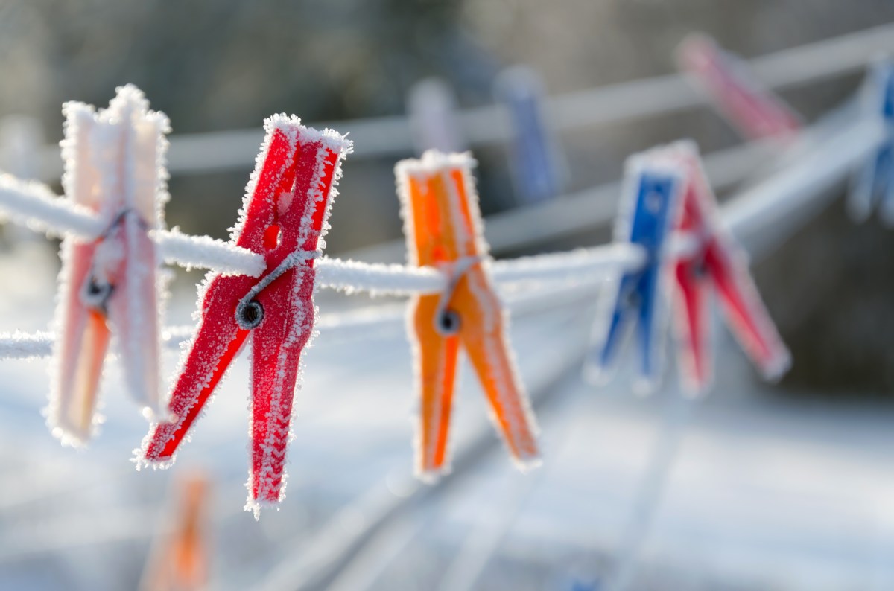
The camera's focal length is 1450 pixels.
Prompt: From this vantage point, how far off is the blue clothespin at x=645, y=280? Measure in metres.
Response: 0.422

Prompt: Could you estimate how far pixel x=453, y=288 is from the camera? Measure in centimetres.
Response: 33.6

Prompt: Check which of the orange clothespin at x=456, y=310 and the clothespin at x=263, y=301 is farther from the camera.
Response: orange clothespin

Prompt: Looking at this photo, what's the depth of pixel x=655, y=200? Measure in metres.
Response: 0.425

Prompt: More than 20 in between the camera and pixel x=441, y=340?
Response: no

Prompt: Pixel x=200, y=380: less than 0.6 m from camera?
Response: yes

